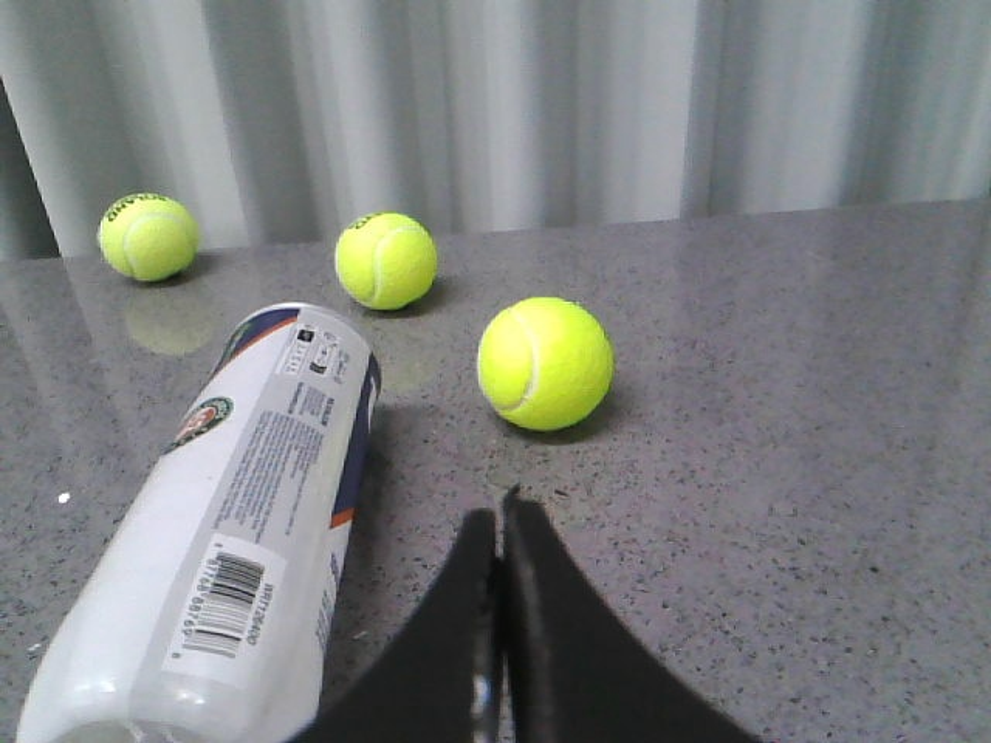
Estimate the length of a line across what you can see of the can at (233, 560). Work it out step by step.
Real size ≈ 7.3 cm
Opposite edges: (133, 502), (330, 616)
Apparent size = √((330 − 133)² + (616 − 502)²) = 228 px
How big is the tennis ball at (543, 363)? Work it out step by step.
Real size ≈ 6.6 cm
Opposite edges: (477, 363), (612, 363)
Apparent size = 612 − 477 = 135 px
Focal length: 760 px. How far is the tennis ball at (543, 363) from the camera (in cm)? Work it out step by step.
Depth = focal length × real size ÷ apparent size = 760 × 6.6 ÷ 135 = 37.2 cm
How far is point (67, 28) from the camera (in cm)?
59.9
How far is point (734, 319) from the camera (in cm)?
49.0
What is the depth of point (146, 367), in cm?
47.0
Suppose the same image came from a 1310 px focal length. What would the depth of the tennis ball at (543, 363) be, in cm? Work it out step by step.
Depth = focal length × real size ÷ apparent size = 1310 × 6.6 ÷ 135 = 64.0 cm
